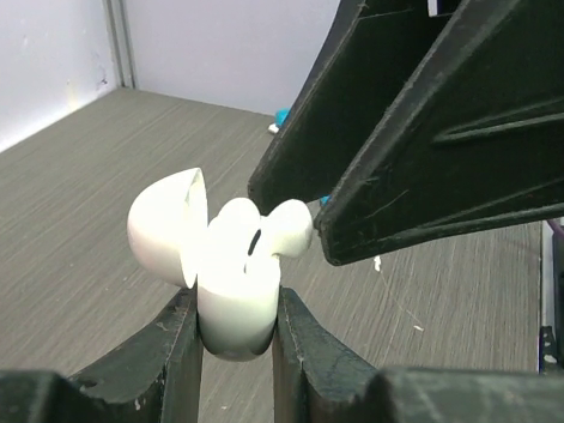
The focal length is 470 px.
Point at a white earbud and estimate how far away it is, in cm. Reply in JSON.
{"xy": [173, 242], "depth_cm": 10.7}
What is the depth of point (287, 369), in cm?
8.8
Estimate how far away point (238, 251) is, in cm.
11.7
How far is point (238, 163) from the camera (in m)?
0.642
